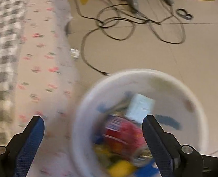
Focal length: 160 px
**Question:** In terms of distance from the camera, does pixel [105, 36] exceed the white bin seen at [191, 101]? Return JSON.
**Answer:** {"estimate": true}

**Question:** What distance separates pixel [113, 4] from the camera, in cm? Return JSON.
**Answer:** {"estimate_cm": 72.2}

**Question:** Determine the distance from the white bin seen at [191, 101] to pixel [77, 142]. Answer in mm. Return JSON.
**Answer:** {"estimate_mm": 167}

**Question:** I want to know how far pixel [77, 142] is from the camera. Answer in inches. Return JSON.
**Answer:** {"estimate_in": 7.7}

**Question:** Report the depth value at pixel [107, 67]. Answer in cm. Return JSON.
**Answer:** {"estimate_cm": 58.5}

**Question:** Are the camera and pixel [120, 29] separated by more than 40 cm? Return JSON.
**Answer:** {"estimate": true}

